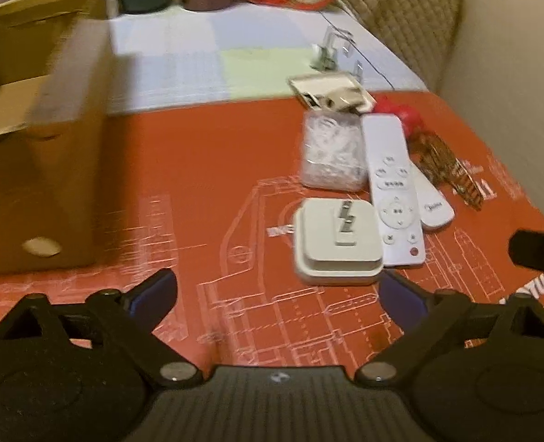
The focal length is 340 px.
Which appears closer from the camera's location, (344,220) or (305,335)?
(305,335)

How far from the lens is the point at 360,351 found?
8.39 inches

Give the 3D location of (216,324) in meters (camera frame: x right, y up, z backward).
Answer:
(-0.037, -0.069, -0.218)

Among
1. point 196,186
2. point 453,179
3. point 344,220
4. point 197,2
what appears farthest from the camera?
point 197,2

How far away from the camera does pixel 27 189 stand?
0.519 feet

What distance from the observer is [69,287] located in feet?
0.717

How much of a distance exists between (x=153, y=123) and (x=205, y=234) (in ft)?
0.511

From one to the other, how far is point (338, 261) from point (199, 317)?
10.0 centimetres

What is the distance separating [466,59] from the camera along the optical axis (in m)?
0.829

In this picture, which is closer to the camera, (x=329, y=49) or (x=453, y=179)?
(x=453, y=179)

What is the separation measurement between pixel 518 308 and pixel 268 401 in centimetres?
7.1

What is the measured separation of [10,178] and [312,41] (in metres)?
0.490

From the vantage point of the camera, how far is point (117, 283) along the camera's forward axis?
0.227 meters

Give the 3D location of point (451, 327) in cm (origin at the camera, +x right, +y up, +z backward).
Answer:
(4.5, -2.8, -7.6)

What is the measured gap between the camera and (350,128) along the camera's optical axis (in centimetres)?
32.0

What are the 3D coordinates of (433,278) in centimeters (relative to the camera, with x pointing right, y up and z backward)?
(12.8, -4.8, -25.1)

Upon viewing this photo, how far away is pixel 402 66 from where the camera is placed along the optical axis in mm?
480

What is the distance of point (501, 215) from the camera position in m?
0.300

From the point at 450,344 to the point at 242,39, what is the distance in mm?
523

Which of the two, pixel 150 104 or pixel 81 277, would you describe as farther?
pixel 150 104

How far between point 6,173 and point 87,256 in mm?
94

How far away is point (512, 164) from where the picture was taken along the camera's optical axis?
2.564 ft

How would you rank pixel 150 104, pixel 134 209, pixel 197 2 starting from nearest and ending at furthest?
pixel 134 209 → pixel 150 104 → pixel 197 2
